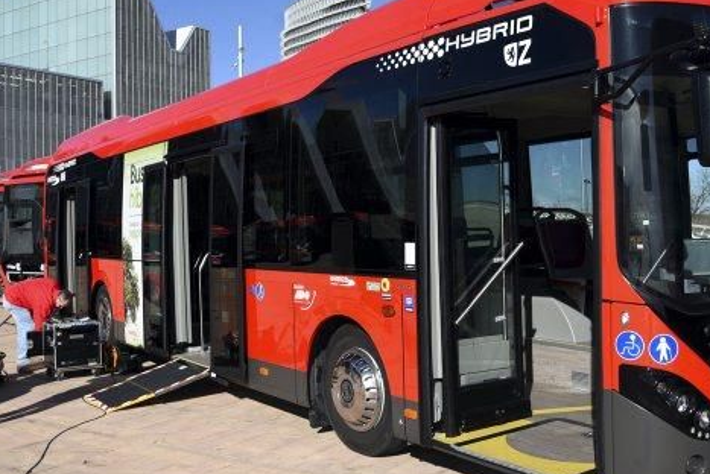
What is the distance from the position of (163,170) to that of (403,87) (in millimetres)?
4525

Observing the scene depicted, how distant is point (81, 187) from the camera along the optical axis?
1207cm

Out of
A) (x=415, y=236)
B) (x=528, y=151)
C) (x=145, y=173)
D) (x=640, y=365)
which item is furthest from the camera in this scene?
(x=145, y=173)

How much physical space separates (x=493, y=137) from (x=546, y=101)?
0.70m

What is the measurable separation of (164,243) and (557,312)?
15.2 feet

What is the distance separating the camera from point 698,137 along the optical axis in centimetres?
384

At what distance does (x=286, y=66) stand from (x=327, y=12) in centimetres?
2017

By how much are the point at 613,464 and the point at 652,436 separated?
0.27 m

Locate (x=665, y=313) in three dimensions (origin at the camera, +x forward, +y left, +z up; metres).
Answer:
(4.07, -1.56, -0.39)

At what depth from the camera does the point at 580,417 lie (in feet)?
20.3

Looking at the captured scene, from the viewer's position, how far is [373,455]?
611 cm

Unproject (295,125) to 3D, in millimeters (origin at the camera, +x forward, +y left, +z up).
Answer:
(6795, 504, 951)

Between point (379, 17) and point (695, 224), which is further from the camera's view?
point (379, 17)

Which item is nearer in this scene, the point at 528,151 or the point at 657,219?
the point at 657,219

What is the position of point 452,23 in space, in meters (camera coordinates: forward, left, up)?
(5.27, -0.64, 1.41)

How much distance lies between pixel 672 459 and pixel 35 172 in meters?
18.6

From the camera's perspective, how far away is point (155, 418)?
793 centimetres

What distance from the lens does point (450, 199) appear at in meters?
5.47

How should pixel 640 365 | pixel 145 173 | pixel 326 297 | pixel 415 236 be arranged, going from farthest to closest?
pixel 145 173 > pixel 326 297 > pixel 415 236 > pixel 640 365

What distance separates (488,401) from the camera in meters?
5.82

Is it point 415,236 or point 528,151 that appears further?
point 528,151

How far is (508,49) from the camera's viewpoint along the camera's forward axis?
15.7 ft

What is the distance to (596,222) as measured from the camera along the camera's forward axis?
4282mm
